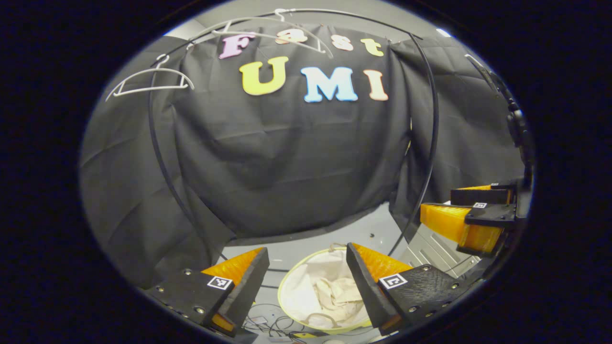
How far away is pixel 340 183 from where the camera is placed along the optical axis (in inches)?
48.86

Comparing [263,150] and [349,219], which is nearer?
[263,150]

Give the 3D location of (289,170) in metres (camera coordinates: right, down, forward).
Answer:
(-0.110, -0.032, 1.067)

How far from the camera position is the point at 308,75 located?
85.2 centimetres

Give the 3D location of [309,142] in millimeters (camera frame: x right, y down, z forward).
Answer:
(30, -247, 1014)

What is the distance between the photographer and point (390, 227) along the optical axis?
129.0 cm

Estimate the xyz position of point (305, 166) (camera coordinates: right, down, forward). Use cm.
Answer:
(0.1, -7.0, 108.1)

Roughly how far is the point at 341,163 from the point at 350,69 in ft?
2.83

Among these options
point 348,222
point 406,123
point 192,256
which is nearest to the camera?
point 192,256

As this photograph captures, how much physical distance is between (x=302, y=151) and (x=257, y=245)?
1015mm

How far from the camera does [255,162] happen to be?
983 millimetres

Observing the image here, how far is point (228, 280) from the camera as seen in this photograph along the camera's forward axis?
0.248 ft

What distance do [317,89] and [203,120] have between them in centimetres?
82.1

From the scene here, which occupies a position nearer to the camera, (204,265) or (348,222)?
(204,265)

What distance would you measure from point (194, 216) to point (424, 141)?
1957 millimetres

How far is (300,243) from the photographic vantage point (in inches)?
48.12

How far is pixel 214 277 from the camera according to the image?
0.245 feet

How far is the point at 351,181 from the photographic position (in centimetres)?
126.6

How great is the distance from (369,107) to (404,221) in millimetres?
1288

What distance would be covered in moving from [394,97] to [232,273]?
1511 millimetres

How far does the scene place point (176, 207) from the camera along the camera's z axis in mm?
656

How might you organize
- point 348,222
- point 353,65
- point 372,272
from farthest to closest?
1. point 348,222
2. point 353,65
3. point 372,272

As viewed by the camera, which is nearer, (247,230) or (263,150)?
(263,150)
